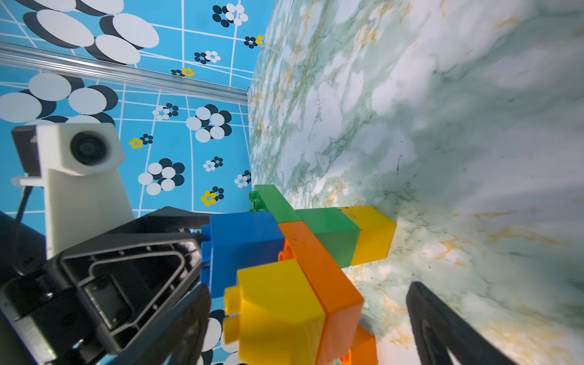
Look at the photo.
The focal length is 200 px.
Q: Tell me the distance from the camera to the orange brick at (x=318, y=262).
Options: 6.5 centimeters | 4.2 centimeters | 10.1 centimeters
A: 10.1 centimeters
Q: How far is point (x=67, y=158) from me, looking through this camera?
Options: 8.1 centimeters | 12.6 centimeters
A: 12.6 centimeters
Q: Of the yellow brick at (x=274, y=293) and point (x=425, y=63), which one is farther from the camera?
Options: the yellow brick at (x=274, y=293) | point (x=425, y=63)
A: point (x=425, y=63)
